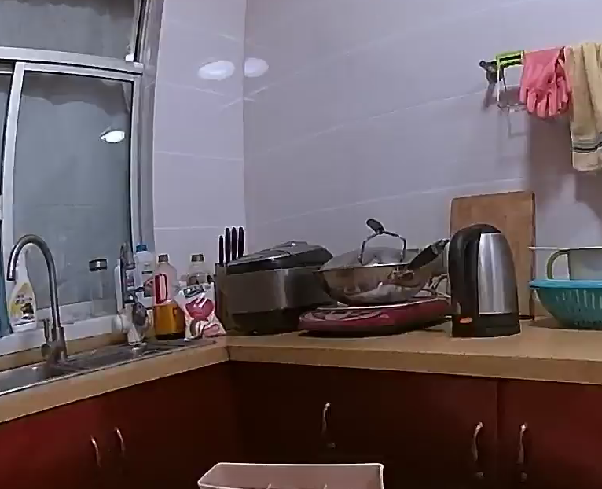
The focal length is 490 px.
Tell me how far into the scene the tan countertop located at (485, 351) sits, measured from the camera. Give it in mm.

773 mm

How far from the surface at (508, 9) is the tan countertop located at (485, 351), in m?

1.108 m

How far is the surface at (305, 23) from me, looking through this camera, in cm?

187.4 cm

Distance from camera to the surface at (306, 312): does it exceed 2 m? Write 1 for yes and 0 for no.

0

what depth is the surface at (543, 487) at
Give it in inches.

25.7 in

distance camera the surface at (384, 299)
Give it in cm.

115.9 cm

